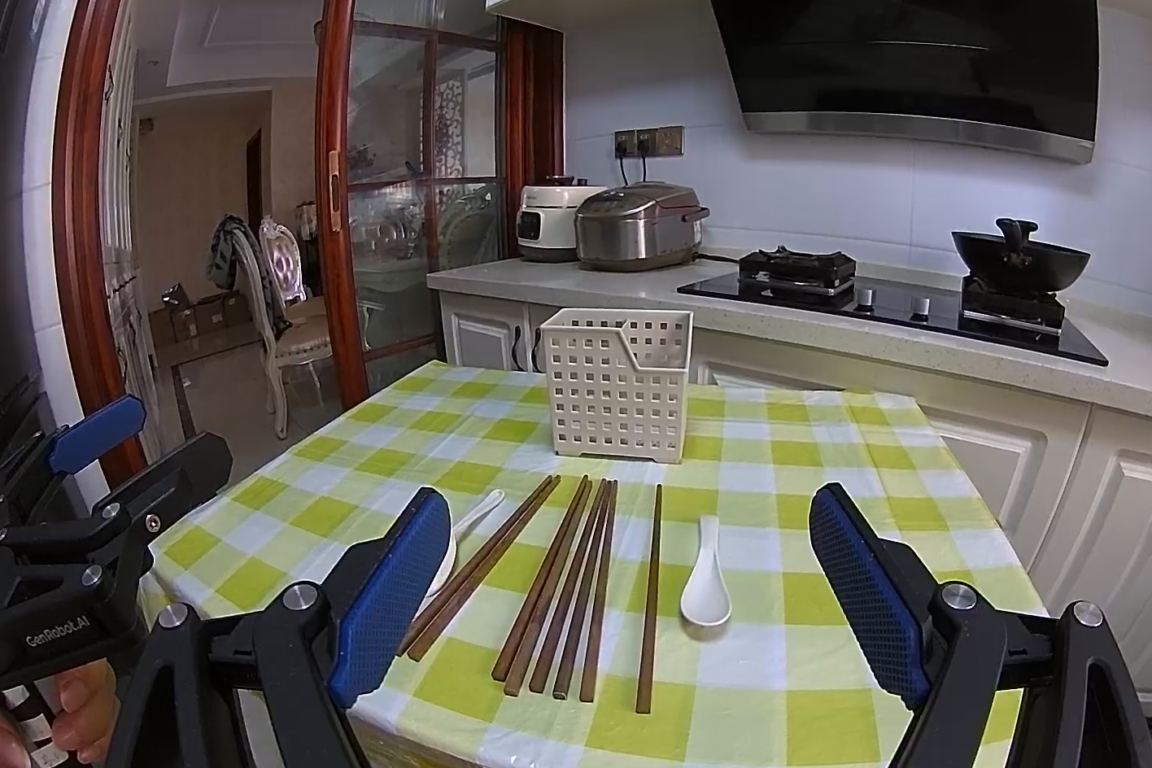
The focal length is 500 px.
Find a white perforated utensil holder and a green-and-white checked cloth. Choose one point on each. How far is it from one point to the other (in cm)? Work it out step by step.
White perforated utensil holder: pixel (617, 383), depth ≈ 50.4 cm
Green-and-white checked cloth: pixel (770, 515), depth ≈ 43.2 cm
Difference in the image plane ≈ 18.3 cm
Depth difference = 50.4 - 43.2 = 7.2 cm
Total distance = sqrt(difference in the image plane^2 + depth difference^2) = sqrt(18.3^2 + 7.2^2) = 19.7 cm
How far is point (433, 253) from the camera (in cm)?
149.7
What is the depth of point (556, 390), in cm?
52.0
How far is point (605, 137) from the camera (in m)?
1.560
